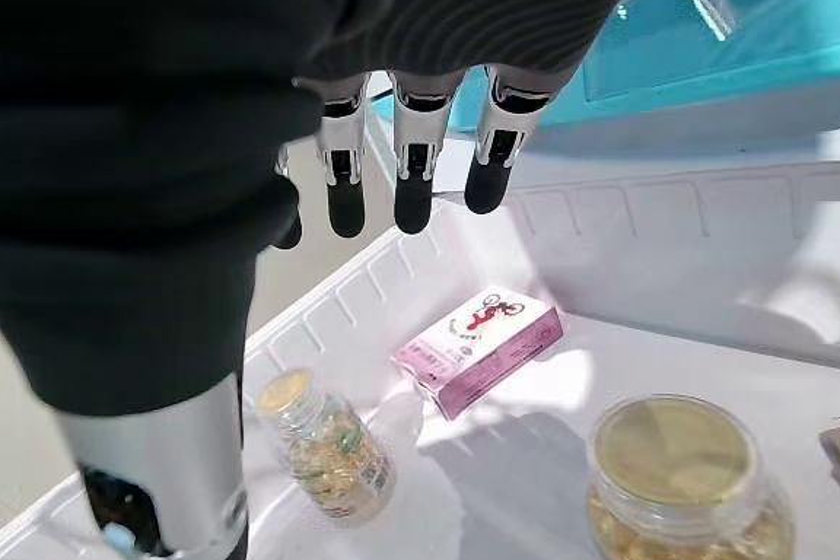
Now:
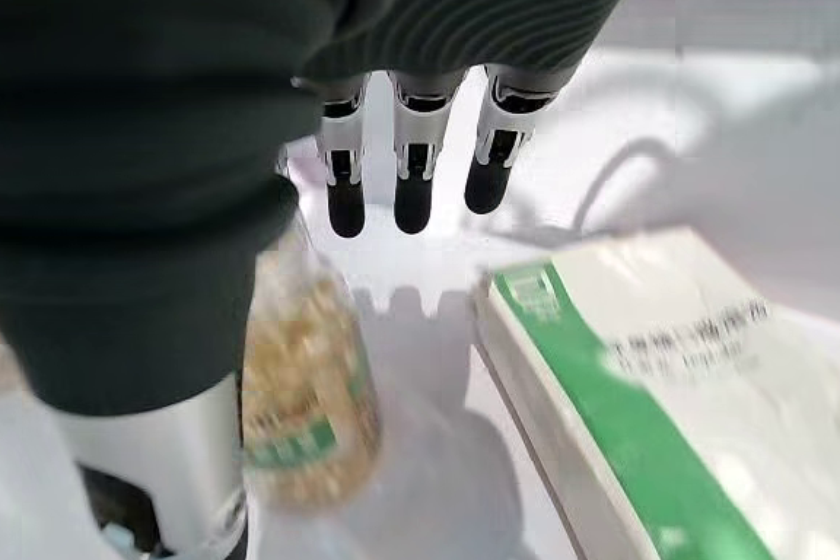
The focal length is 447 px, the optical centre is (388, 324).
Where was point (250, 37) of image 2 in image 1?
on the gripper
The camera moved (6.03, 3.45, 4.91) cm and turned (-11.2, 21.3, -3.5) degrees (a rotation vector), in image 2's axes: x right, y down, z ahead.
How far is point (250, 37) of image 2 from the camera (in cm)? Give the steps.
Same point in image 1: it moves with the camera, so can't triangulate
Depth by eye ≈ 4.8 cm
